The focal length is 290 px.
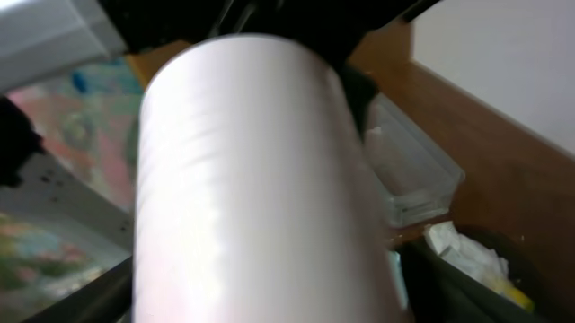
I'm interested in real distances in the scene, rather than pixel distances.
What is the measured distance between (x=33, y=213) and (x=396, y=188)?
56.8cm

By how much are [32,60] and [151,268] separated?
230mm

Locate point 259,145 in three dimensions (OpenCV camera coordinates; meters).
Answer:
(-0.005, -0.003, 0.062)

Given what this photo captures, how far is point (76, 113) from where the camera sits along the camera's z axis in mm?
827

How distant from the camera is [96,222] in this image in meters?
0.35

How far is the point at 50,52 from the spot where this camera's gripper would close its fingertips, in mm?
226

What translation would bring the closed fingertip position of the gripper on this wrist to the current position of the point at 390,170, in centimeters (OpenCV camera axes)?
(22.9, -1.3, 53.7)

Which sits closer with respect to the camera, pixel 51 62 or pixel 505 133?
pixel 51 62

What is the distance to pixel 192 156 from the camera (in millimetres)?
62

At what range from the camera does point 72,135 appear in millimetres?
863

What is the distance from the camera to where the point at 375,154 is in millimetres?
677

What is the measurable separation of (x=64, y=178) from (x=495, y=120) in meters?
0.82

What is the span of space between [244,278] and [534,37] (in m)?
0.74

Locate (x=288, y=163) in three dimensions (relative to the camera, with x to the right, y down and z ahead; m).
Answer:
(0.001, 0.001, 0.061)

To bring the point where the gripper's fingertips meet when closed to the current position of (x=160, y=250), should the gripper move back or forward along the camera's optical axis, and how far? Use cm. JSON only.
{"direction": "back", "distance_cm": 3.5}

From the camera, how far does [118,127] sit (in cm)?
88.3

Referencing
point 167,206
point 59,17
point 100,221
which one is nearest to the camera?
point 167,206

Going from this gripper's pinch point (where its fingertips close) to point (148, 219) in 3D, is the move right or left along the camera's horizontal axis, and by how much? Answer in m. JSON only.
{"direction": "left", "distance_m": 0.030}

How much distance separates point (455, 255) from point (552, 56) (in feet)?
1.37

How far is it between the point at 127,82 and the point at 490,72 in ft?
3.05

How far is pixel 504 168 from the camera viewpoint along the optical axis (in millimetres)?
568

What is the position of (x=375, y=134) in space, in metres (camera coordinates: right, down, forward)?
(0.225, -0.065, 0.729)

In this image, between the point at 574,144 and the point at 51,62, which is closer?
the point at 51,62

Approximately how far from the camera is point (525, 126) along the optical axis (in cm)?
63.3

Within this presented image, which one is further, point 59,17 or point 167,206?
point 59,17

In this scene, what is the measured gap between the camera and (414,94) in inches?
32.33

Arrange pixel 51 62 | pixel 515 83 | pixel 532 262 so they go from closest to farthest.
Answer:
pixel 51 62, pixel 532 262, pixel 515 83
